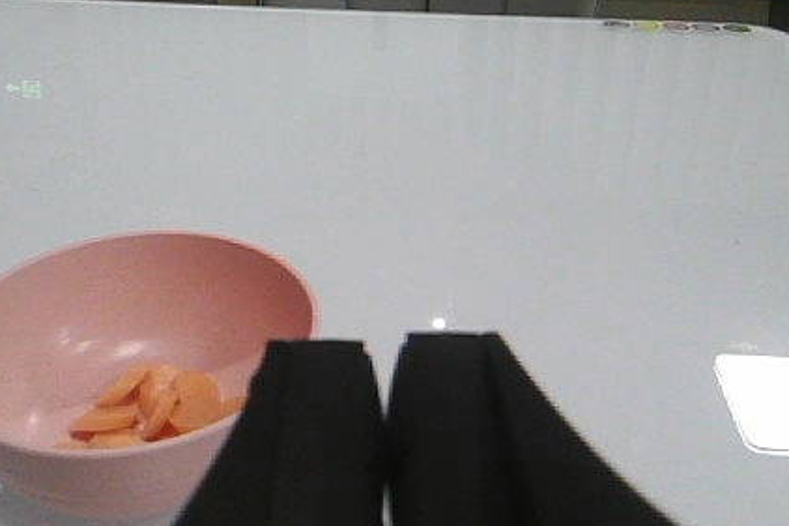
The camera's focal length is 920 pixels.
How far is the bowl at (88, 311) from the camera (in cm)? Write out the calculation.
Actual size ≈ 12.5 cm
Opposite edges: (9, 488), (201, 234)
Size in the image = √((201 − 9)² + (488 − 234)²) = 318 px
Distance from the camera = focal length × actual size ÷ size in the image = 920 × 12.5 ÷ 318 = 36.2 cm
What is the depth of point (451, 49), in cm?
82.6
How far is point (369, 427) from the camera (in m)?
0.10
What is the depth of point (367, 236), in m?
0.52
